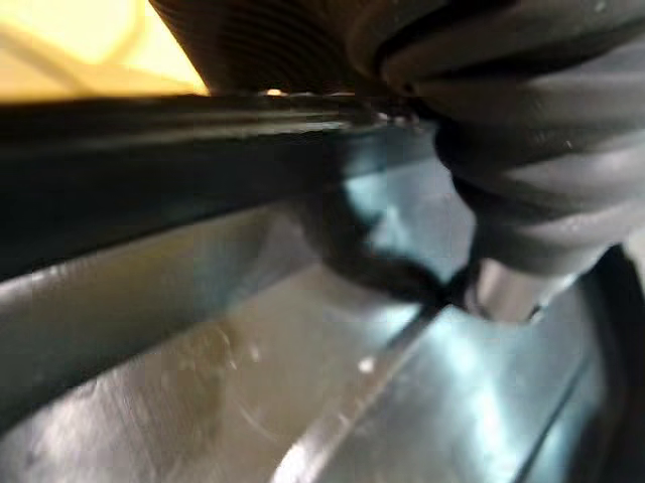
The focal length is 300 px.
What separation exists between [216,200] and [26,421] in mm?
46

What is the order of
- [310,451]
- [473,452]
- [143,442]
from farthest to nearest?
1. [473,452]
2. [310,451]
3. [143,442]

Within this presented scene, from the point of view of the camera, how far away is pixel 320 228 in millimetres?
81

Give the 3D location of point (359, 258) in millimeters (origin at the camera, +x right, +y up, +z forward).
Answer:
(8, -2, 88)

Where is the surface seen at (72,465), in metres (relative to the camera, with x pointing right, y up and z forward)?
(-0.042, -0.035, 0.049)

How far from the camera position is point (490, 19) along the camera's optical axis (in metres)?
0.04

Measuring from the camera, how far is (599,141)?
2.78 inches

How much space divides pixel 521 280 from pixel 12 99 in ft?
0.30

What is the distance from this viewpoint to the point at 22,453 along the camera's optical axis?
4.7 centimetres

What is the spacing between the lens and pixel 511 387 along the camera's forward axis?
0.12 metres

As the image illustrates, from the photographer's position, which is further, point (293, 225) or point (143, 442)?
point (293, 225)

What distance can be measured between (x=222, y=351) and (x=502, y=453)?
4.40 inches

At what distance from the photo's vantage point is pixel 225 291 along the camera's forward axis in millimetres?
65

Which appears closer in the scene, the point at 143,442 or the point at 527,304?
the point at 143,442

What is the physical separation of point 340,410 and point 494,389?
7.1 centimetres

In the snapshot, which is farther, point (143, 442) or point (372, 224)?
point (372, 224)

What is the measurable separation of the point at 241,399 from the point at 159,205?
0.04m

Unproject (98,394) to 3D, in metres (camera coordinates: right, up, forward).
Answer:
(-0.039, -0.024, 0.051)

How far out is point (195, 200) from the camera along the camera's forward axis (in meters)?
0.06

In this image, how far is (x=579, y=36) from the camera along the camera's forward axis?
6.1cm

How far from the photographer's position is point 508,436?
11.6 cm

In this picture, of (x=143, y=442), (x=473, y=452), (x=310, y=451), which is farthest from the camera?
(x=473, y=452)
